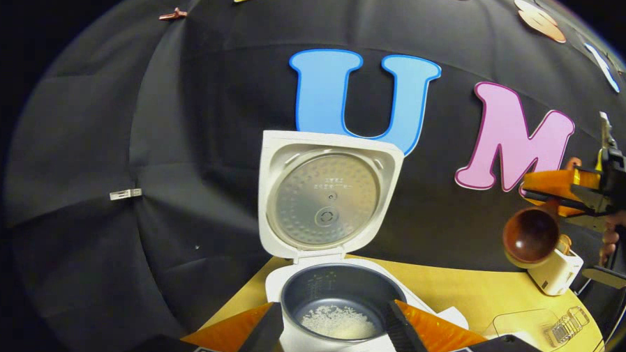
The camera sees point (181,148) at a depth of 23.1 in.
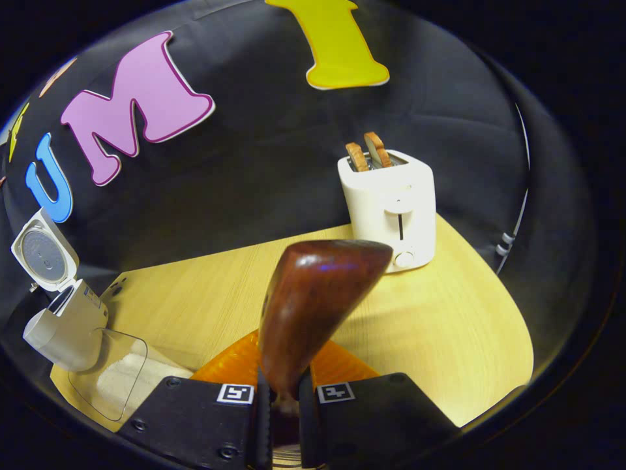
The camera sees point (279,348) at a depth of 2.5 in.
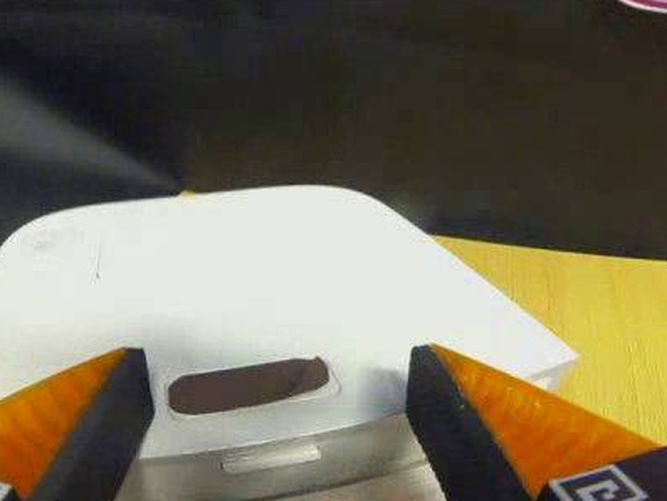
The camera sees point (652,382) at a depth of 17.3 in.
